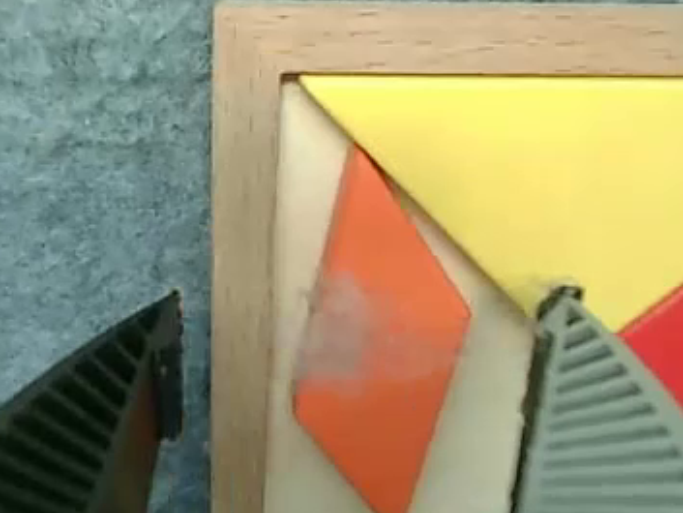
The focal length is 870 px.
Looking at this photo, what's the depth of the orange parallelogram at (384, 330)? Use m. 0.150 meters
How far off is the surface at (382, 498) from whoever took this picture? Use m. 0.166 meters
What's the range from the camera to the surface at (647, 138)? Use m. 0.140 meters
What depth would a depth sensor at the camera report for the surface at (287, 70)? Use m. 0.130 meters
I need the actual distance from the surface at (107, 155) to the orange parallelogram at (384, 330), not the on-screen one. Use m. 0.055 meters
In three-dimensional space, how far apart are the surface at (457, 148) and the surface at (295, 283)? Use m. 0.036 meters
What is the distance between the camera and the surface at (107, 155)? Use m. 0.140 meters
